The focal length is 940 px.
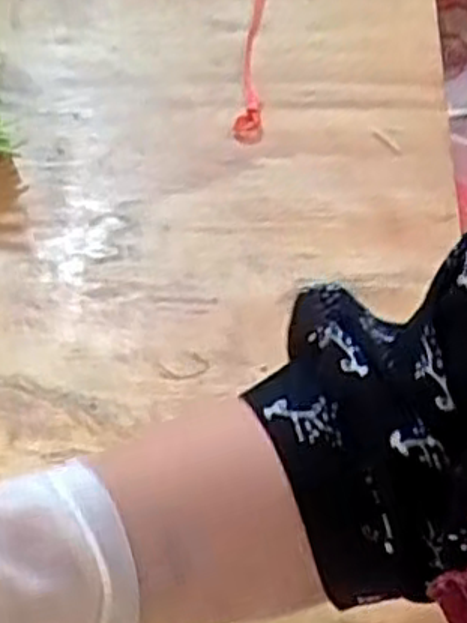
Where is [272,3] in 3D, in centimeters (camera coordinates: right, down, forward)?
(3.0, -23.0, 75.8)

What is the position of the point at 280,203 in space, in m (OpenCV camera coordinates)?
(0.030, -0.066, 0.610)

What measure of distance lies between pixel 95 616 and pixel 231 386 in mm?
249

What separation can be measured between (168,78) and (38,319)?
232 millimetres

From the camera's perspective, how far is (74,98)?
690mm

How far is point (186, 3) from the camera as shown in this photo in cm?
77.1

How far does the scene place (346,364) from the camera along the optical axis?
1.056ft

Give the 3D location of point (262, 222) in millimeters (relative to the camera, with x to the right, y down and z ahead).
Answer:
(18, -53, 601)

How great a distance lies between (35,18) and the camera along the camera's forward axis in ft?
2.501

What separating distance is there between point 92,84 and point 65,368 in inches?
10.07

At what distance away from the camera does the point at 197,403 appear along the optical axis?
0.518 m

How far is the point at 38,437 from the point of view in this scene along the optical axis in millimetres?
501

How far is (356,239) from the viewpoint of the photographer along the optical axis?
587 millimetres

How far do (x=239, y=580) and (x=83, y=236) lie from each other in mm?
333

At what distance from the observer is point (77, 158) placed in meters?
0.644

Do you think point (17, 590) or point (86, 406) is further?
point (86, 406)

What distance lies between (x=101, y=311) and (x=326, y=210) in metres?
0.157

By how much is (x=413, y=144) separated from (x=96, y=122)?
0.215 meters
